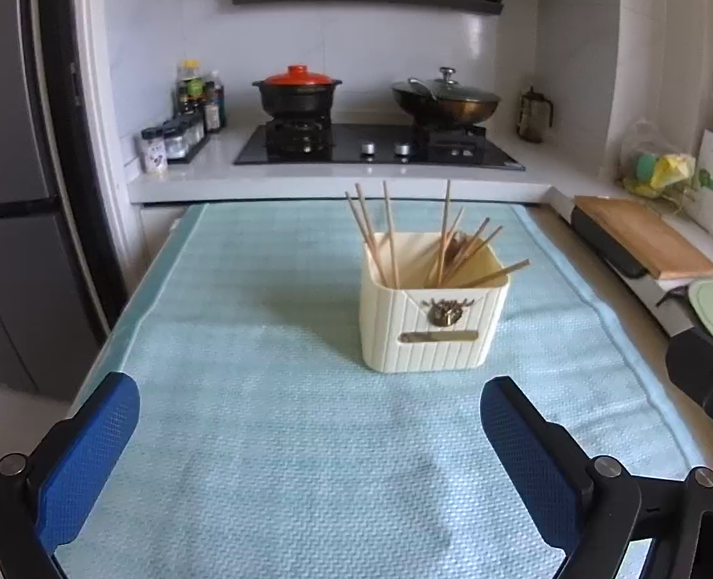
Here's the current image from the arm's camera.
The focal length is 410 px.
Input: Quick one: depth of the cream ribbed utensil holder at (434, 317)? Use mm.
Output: around 446 millimetres
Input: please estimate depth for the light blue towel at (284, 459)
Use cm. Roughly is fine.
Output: around 39 centimetres
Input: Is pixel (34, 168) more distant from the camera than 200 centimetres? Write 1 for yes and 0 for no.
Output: 0
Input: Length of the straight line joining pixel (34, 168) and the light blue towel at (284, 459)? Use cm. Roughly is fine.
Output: around 89 centimetres
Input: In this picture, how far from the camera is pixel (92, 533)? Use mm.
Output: around 276 millimetres
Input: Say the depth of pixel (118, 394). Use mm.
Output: around 93 millimetres
